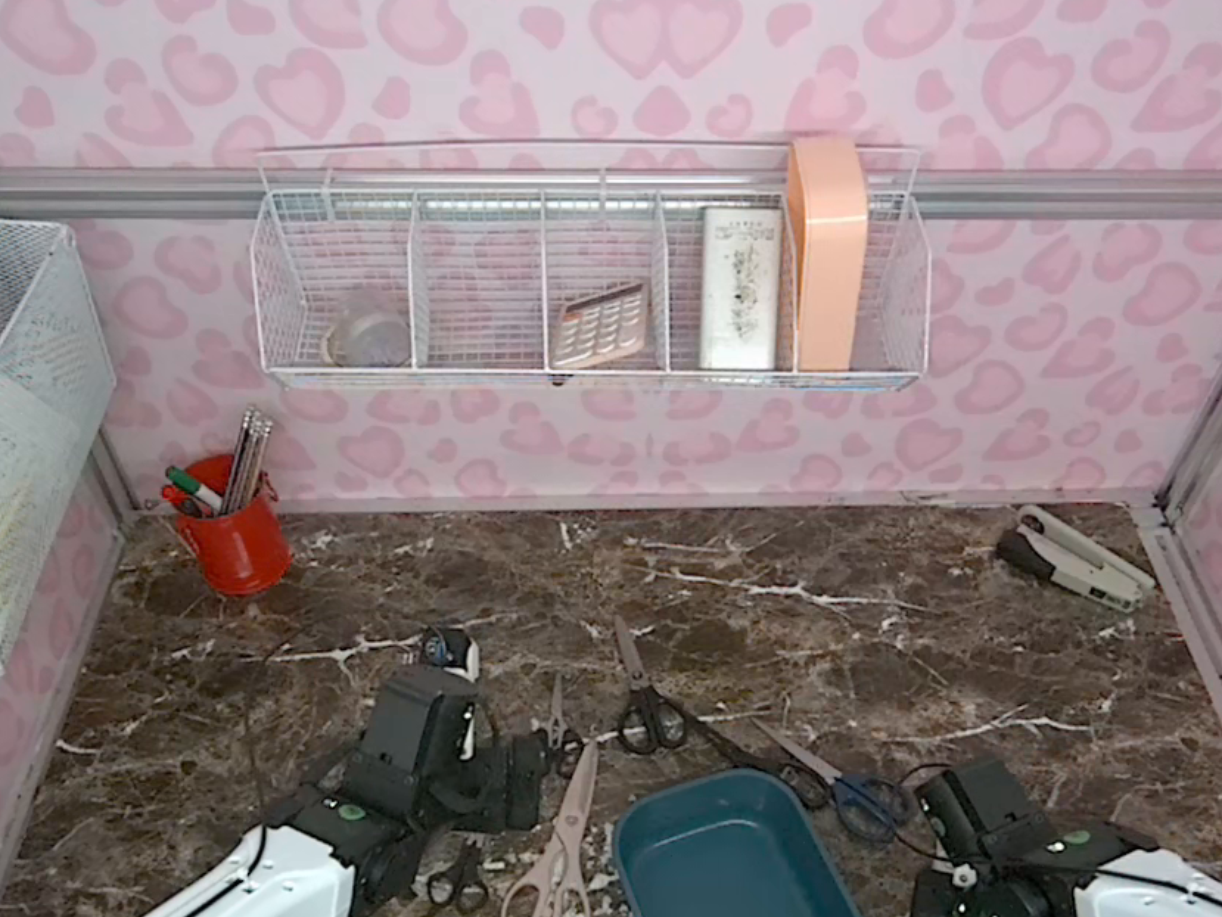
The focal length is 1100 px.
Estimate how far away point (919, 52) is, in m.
0.904
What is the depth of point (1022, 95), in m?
0.931
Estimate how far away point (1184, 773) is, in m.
1.018
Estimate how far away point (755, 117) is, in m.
0.950
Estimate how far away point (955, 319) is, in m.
1.098
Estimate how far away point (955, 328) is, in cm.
110.9
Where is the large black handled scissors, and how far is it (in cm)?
(650, 721), 104.7 cm
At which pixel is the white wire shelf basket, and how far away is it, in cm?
(667, 264), 90.4 cm
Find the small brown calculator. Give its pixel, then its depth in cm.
(611, 322), 96.3 cm
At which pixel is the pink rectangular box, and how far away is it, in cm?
(829, 214), 82.4 cm
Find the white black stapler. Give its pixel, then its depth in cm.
(1073, 559), 115.0 cm
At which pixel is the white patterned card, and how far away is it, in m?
(740, 252), 0.935 m
